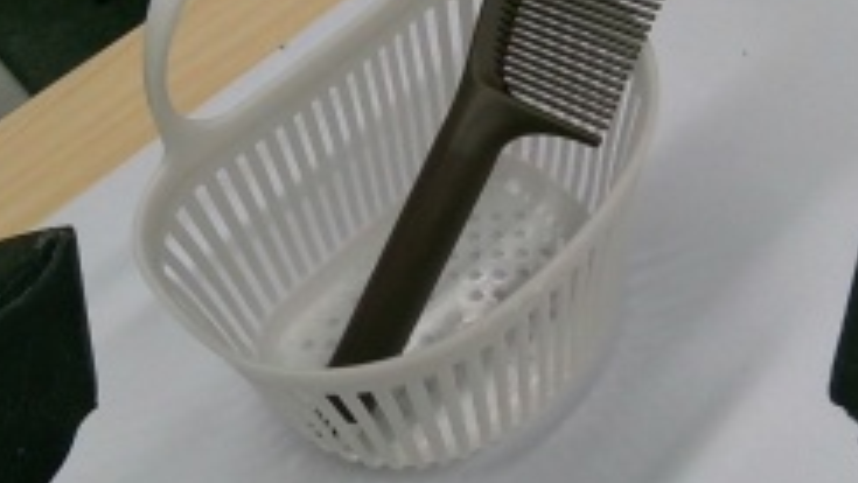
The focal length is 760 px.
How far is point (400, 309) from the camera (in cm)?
21.4
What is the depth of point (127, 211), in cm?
30.6
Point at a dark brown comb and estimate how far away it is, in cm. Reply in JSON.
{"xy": [544, 57], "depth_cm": 20.2}
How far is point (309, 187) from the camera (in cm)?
23.1
